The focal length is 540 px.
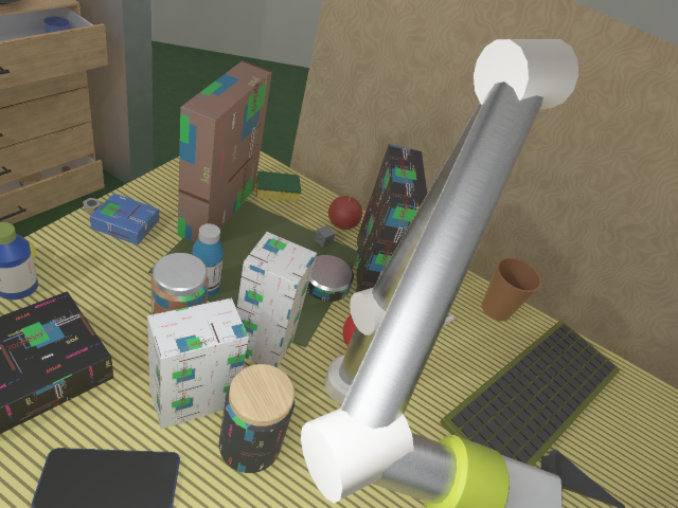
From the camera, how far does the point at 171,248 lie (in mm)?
921

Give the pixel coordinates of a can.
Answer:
(329, 278)

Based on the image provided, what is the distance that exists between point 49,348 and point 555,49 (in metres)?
0.659

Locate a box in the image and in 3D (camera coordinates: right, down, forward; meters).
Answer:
[220,147], at (-0.180, -0.162, 0.823)

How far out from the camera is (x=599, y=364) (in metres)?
0.927

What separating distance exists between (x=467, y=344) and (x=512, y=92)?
0.592 metres

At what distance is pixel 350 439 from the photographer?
351 millimetres

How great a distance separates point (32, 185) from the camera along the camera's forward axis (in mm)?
2064

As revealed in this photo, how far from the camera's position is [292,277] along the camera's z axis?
0.665 metres

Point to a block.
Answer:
(324,236)

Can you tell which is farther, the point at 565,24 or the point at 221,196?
the point at 565,24

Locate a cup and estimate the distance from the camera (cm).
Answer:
[505, 294], 91.8 cm

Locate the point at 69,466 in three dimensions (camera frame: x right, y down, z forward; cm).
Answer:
(-31.4, 24.8, 63.3)

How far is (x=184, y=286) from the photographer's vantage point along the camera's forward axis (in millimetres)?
682

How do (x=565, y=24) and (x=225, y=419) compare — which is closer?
(x=225, y=419)

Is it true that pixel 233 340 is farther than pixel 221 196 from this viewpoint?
No

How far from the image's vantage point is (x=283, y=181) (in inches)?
42.38

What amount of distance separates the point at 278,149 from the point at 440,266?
101.65 inches

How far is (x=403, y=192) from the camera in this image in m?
0.811

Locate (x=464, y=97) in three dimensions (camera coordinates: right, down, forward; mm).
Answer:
(289, -360, 1229)

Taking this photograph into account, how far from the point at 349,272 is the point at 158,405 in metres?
0.380
